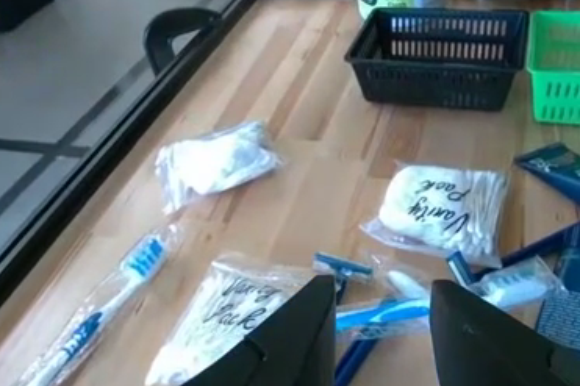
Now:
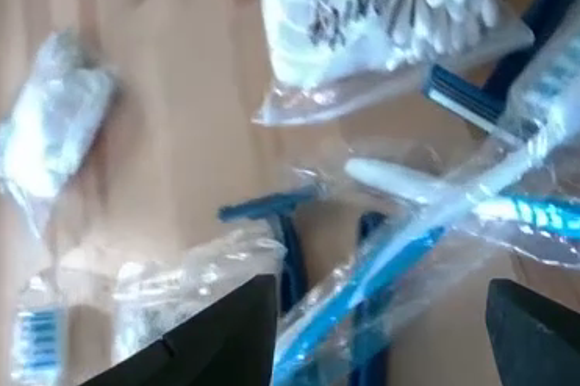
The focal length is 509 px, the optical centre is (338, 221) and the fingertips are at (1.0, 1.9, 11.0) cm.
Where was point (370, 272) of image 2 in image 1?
[386, 311]
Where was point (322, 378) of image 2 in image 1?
[344, 337]
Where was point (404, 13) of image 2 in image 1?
[455, 226]
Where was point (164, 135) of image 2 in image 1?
[291, 205]
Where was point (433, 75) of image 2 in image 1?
[454, 255]
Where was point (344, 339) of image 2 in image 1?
[361, 329]
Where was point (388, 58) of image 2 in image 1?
[436, 239]
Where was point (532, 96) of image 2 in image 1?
[490, 283]
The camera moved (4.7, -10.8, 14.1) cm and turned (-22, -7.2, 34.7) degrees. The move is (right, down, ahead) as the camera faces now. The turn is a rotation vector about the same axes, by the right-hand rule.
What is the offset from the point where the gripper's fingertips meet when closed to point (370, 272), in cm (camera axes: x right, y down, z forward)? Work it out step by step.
Same point in image 1: (386, 311)
Lens distortion: small
With the camera's turn undone = (386, 311) rotated by (22, 7.2, -34.7) degrees = (435, 59)
Shift in y = 59 − 272 = -213 px
Pixels from centre = 59 − 221 = -162 px
Depth = (focal length × move down − pixels from centre × move ahead) ÷ shift = (509 × (-10.8) − (-162) × 14.1) ÷ (-213) = (-5497.2 − (-2284.2)) ÷ (-213) = -3213 ÷ (-213) = 15.1 cm
Right of the camera = (x − centre x) × depth ÷ focal length = (370 − 338) × 15.1 ÷ 509 = 0.9 cm
Down from the camera = (y − centre y) × depth ÷ focal length = (272 − 221) × 15.1 ÷ 509 = 1.5 cm
From the fingertips = (right, down, depth) − fingertips = (0.9, 1.5, 15.1) − (1.0, 1.9, 11.0) = (-0.1, -0.4, 4.1) cm
Would the fingertips close on that exact spot? no
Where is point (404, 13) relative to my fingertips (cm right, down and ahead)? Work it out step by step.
Same point in image 1: (455, 226)
Lens distortion: small
With the camera's turn undone = (455, 226) rotated by (22, 7.2, -34.7) degrees = (453, -72)
Shift in y = -72 − 13 = -85 px
Pixels from centre = -72 − 221 = -293 px
Depth = (focal length × move down − pixels from centre × move ahead) ÷ shift = (509 × (-10.8) − (-293) × 14.1) ÷ (-85) = (-5497.2 − (-4131.3)) ÷ (-85) = -1365.9 ÷ (-85) = 16.1 cm
Right of the camera = (x − centre x) × depth ÷ focal length = (404 − 338) × 16.1 ÷ 509 = 2.1 cm
Down from the camera = (y − centre y) × depth ÷ focal length = (13 − 221) × 16.1 ÷ 509 = -6.6 cm
From the fingertips = (right, down, depth) − fingertips = (2.1, -6.6, 16.1) − (1.0, 1.9, 11.0) = (1.1, -8.5, 5.1) cm
Would the fingertips close on that exact spot? no
